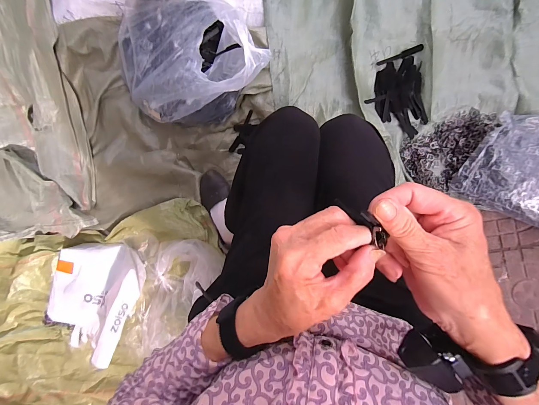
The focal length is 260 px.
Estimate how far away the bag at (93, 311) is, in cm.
72.5
